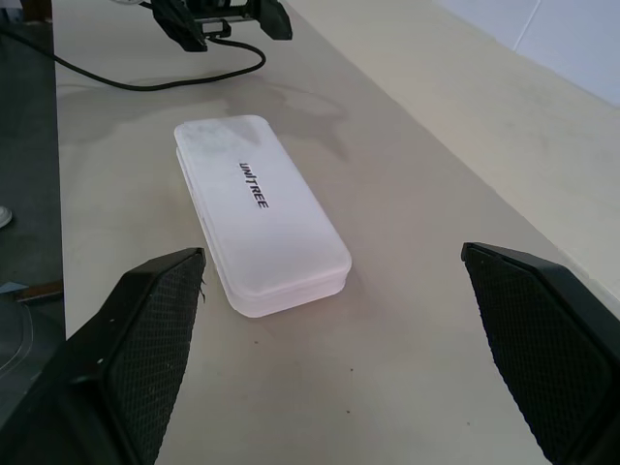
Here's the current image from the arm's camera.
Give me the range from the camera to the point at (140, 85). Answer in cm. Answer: Its depth is about 39.8 cm.
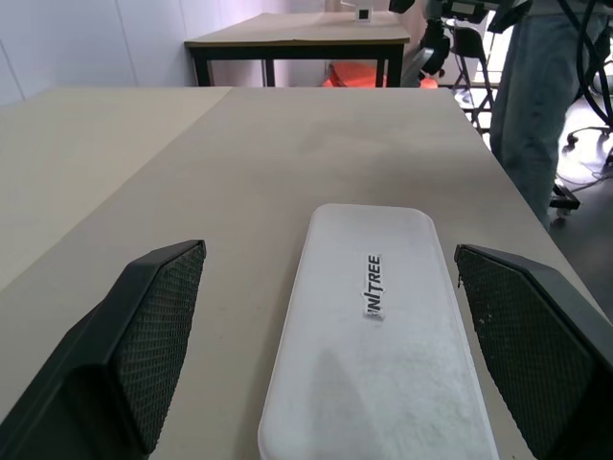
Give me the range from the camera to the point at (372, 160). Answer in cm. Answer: Its depth is about 40.6 cm.
